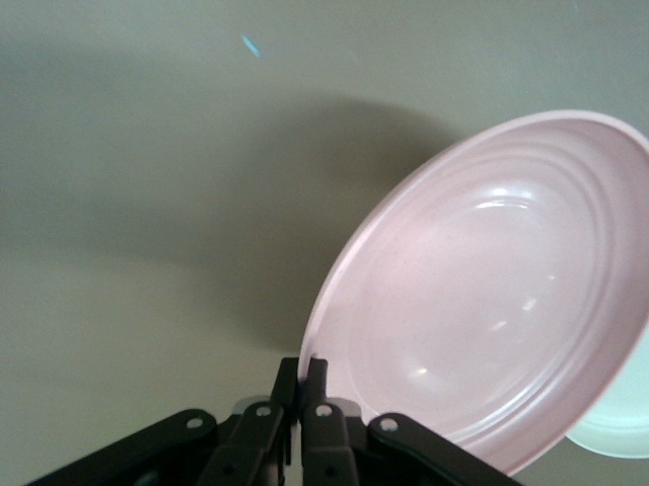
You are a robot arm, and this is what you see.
1. Which is farther from the spot the photo was taken from, the spot at [511, 251] or the spot at [440, 441]?
The spot at [511, 251]
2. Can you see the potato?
No
3. Point to a pink plate.
[486, 304]
